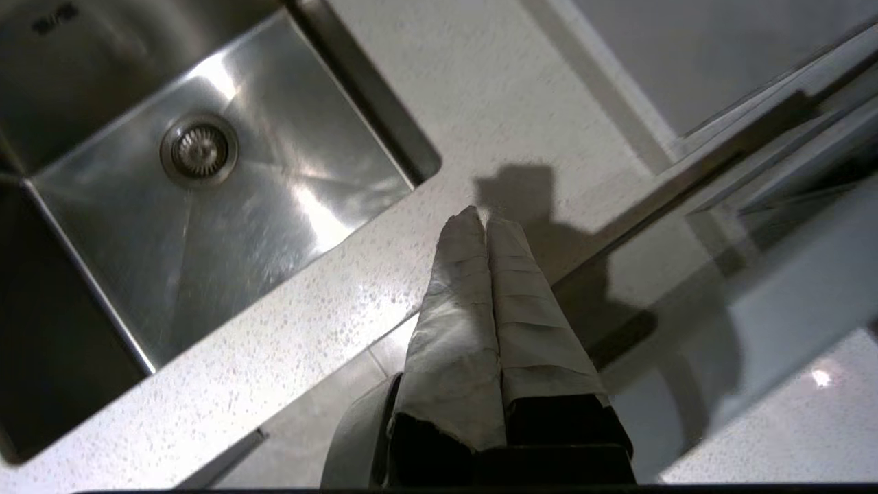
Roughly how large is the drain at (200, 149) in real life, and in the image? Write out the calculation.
Actual size ≈ 11.6 cm
Edge pixels: (159, 154), (237, 146)
Apparent size = √((237 - 159)² + (154 - 146)²) = 78 px
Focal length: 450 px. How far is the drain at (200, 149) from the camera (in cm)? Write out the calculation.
Depth = focal length × actual size / apparent size = 450 × 11.6 / 78 = 66.9 cm
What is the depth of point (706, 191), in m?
0.43
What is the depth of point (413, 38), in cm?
45.5
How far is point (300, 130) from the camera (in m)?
0.64
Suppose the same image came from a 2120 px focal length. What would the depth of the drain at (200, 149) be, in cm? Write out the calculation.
Depth = focal length × actual size / apparent size = 2120 × 11.6 / 78 = 315.3 cm
